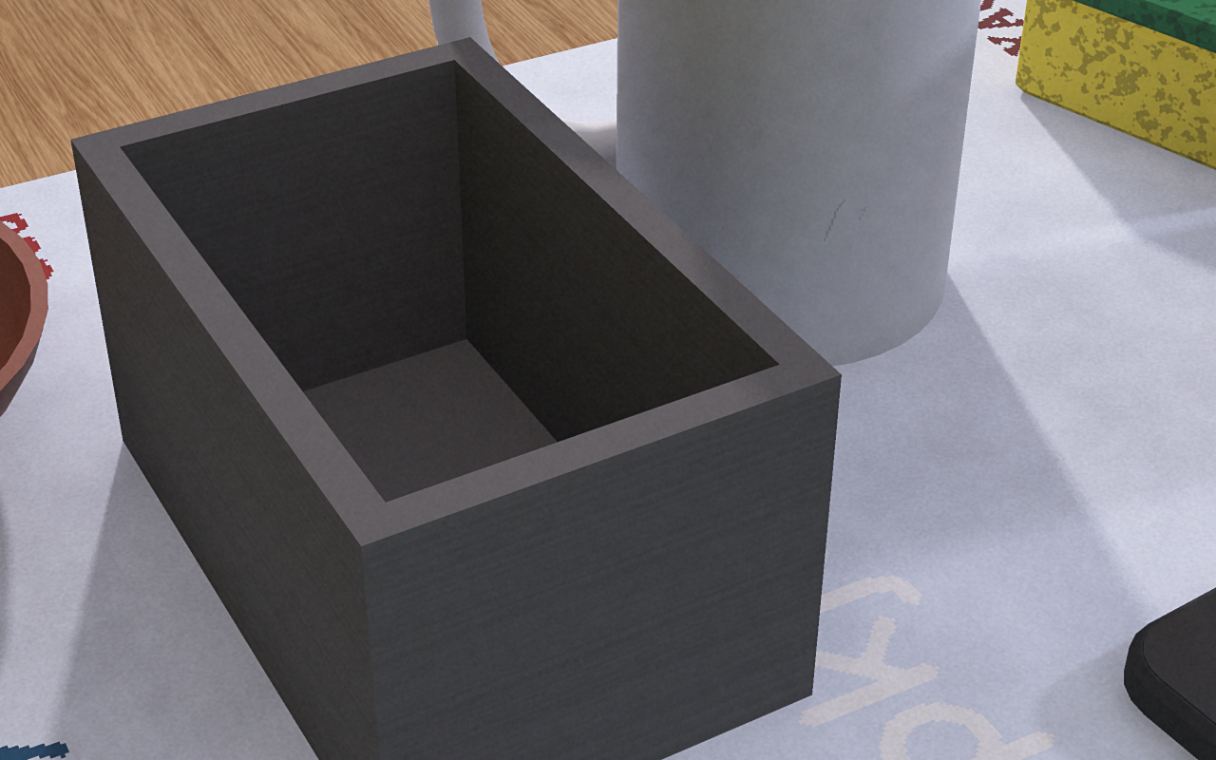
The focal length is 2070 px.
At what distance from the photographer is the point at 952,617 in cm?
33.7

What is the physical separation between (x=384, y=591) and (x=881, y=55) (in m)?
0.14

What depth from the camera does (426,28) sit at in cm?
249.4

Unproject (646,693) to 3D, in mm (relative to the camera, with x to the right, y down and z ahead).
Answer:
(6, 46, 301)

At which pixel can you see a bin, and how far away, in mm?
(442,366), 386 mm

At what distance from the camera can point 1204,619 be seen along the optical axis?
12.80 inches

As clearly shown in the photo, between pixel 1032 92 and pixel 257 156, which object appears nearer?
pixel 257 156

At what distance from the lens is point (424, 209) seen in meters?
0.37

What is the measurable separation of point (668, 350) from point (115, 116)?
210.3cm

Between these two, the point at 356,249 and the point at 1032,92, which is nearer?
the point at 356,249

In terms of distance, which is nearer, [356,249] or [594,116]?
[356,249]

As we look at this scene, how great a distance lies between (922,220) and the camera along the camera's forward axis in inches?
15.06

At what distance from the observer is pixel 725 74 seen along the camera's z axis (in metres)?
0.36

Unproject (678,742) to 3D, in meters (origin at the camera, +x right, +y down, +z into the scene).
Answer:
(0.011, 0.055, 0.312)

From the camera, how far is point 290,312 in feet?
1.21

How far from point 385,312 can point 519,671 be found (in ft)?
0.37

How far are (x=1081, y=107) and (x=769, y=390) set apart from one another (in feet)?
0.69

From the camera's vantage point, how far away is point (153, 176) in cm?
33.9
